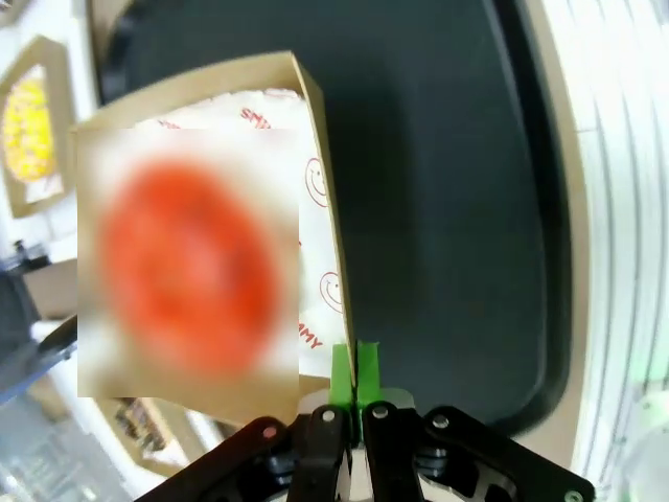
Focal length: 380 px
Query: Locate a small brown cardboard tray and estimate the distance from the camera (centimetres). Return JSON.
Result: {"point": [322, 189], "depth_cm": 13.2}
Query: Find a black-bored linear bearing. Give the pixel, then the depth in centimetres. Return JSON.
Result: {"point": null, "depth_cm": null}
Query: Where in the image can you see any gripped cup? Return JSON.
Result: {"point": null}
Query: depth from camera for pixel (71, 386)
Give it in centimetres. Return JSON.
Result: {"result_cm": 41.3}
